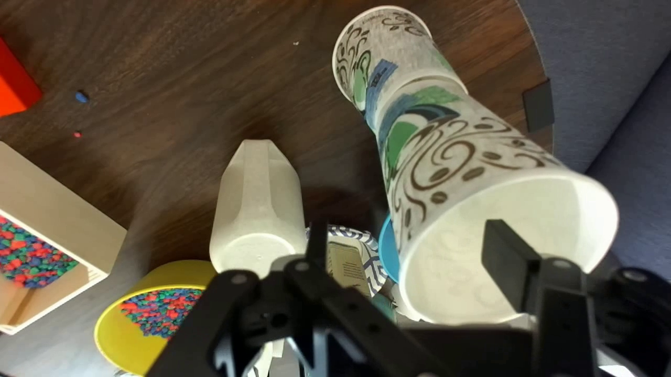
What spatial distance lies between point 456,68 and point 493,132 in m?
0.215

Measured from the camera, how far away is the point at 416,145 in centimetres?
18.1

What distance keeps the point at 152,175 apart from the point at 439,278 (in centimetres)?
29.1

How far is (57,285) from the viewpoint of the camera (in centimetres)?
38.0

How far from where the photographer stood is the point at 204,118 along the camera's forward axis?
34.0cm

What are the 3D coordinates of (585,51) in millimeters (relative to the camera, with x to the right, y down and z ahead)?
(717, -408, 1117)

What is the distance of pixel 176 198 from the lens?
38.3 centimetres

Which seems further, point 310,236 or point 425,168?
point 425,168

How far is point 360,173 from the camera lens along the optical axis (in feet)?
1.324

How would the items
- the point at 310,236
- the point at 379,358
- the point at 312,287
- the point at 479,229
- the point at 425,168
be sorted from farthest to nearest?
the point at 479,229 → the point at 425,168 → the point at 310,236 → the point at 312,287 → the point at 379,358

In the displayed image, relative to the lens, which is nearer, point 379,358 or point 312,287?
point 379,358

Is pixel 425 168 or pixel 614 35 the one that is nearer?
pixel 425 168

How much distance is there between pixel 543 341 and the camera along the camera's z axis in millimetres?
80

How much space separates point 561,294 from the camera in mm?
99

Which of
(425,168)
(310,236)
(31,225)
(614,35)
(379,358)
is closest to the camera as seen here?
(379,358)

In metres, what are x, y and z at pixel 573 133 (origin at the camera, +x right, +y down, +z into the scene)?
(0.806, -0.199, 1.316)

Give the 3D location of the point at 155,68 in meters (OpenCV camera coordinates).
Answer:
(-0.147, -0.099, 0.309)

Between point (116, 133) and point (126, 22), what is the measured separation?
9.6 cm

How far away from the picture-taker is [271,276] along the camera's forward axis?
0.407 feet

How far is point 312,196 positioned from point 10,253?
0.298 meters

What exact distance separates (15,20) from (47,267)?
0.235 m

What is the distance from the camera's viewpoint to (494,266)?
15.5 cm

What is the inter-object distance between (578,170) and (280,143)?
139.3 cm
